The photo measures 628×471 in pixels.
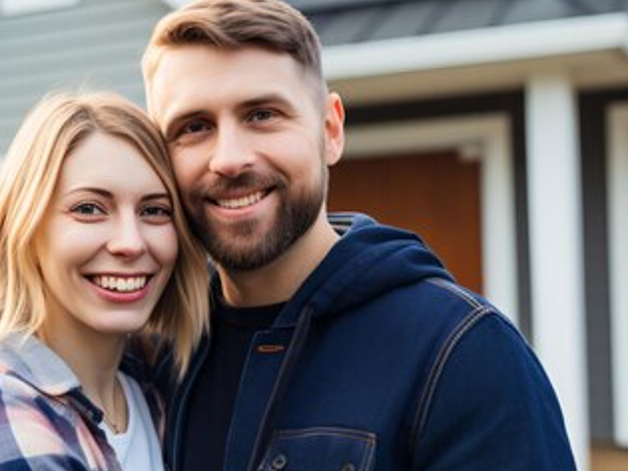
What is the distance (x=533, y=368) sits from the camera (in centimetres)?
151

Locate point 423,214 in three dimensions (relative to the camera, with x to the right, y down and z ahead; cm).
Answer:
(83, -16, 829)

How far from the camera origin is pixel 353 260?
1649mm

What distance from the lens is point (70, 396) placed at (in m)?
1.50

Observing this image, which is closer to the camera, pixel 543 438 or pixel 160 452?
pixel 543 438

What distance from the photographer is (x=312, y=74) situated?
1746 mm

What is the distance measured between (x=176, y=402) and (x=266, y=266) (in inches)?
11.4

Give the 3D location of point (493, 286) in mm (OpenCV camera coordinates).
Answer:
(1325, 385, 8077)

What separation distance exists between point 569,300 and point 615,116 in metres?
2.07

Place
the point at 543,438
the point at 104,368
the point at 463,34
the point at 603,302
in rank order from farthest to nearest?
the point at 603,302
the point at 463,34
the point at 104,368
the point at 543,438

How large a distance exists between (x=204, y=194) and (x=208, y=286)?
0.64ft

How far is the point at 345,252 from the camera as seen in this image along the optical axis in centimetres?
167

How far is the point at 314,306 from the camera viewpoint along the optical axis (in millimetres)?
1619

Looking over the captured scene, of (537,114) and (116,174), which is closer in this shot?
(116,174)

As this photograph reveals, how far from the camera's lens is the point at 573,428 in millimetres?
6393

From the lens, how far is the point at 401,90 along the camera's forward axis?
7.60 m

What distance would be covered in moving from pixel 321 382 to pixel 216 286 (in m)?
0.41

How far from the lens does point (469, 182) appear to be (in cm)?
823

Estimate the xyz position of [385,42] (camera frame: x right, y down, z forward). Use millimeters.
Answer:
(427, -1168, 6635)

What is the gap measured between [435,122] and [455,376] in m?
6.71

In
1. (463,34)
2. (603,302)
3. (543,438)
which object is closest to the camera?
(543,438)

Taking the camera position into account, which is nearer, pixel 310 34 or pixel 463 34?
pixel 310 34

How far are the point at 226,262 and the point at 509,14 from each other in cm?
530
